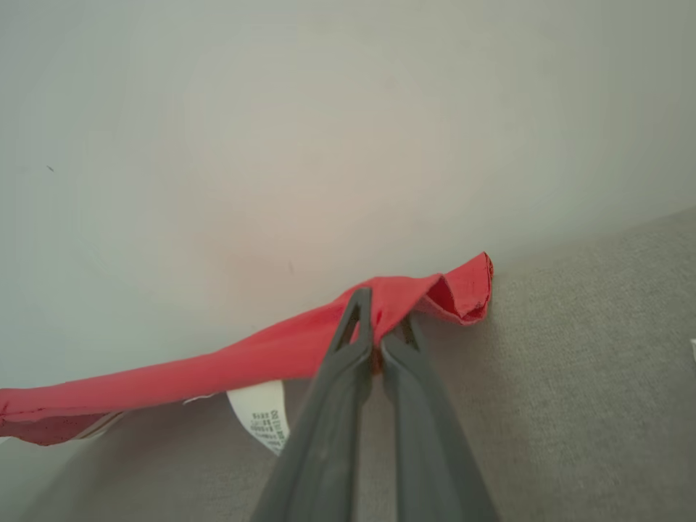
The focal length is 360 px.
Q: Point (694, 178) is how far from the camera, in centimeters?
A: 33.7 cm
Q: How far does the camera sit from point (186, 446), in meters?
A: 0.284 m
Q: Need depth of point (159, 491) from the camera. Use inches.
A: 10.0 in
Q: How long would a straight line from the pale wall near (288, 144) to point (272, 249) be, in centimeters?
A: 13.5 cm
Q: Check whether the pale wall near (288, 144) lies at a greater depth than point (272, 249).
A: no
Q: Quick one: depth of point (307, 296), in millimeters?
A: 502 mm
